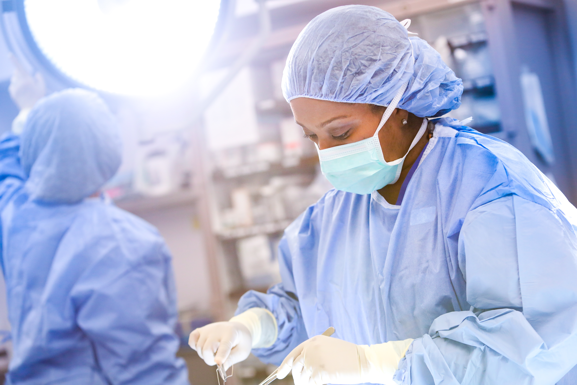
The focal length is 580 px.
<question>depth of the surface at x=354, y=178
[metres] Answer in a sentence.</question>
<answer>From where the picture was taken, the surface at x=354, y=178 is about 0.948 m away.</answer>
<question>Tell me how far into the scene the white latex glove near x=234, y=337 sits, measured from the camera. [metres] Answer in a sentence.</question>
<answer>The z-distance from the camera to the white latex glove near x=234, y=337 is 0.984 m.</answer>
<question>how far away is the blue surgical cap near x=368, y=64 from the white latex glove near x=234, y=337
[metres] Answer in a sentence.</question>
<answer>The actual distance between the white latex glove near x=234, y=337 and the blue surgical cap near x=368, y=64 is close to 0.501 m.</answer>
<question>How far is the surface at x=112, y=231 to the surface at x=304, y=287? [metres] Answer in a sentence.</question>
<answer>The segment joining the surface at x=112, y=231 and the surface at x=304, y=287 has a length of 0.557 m.</answer>
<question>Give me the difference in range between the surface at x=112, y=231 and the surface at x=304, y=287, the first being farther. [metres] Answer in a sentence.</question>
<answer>The surface at x=112, y=231 is more remote from the camera than the surface at x=304, y=287 by 0.324 m.</answer>
